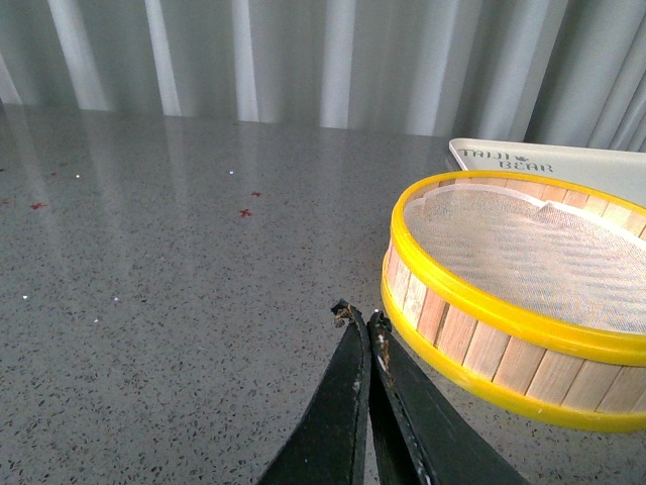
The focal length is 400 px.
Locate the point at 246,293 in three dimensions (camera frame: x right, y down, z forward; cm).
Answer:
(-5.7, 3.4, 30.6)

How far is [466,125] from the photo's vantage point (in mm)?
703

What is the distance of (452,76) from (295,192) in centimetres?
35.1

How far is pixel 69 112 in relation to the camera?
2.355 ft

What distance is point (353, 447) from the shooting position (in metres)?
0.061

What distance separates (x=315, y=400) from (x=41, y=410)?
0.706 feet

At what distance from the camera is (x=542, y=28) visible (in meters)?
0.577

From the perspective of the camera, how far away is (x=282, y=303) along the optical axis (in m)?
0.299

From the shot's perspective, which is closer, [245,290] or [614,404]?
[614,404]

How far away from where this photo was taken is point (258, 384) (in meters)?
0.236

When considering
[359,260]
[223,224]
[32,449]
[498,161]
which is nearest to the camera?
[32,449]

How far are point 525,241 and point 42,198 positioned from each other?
48.0 centimetres

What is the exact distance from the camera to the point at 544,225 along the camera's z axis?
0.362 metres

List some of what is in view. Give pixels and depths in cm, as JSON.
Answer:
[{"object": "bamboo steamer", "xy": [474, 332], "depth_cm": 22.3}, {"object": "grey speckled tabletop", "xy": [151, 303], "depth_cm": 29.1}]

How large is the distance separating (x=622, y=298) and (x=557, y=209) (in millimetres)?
111

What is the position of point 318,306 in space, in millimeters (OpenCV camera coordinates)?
(-3, 43, 298)

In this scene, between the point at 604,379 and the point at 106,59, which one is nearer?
the point at 604,379

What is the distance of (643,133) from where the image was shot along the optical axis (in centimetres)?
67.8
